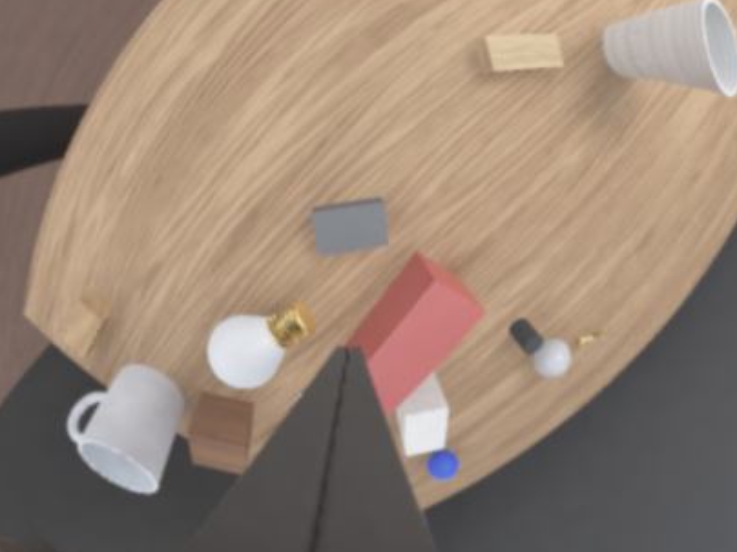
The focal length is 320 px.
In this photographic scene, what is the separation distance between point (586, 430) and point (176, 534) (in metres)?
0.673

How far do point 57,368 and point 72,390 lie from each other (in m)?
0.046

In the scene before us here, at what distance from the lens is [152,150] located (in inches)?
7.13

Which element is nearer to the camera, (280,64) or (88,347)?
(280,64)

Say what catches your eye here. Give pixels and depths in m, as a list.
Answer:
- block (351, 226): 0.208 m
- cap (526, 336): 0.260 m
- bulb (256, 345): 0.207 m
- ball (551, 357): 0.271 m

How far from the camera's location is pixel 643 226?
0.840 feet

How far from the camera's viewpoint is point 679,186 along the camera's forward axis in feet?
0.787

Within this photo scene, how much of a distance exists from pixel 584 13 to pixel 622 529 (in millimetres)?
611

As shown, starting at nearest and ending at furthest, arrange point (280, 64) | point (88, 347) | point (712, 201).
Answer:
1. point (280, 64)
2. point (88, 347)
3. point (712, 201)

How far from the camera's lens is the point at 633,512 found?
0.259m

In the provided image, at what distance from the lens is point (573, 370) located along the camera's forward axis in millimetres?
335

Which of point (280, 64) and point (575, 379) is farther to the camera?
point (575, 379)

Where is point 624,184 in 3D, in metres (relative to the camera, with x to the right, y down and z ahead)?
(0.244, -0.086, 0.233)

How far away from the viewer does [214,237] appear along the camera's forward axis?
21.6 centimetres

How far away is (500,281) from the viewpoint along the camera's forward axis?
26.1 centimetres

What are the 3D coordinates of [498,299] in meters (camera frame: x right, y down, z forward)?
(0.114, 0.021, 0.269)

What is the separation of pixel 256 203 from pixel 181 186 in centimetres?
5.8

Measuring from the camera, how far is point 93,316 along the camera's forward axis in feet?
0.680
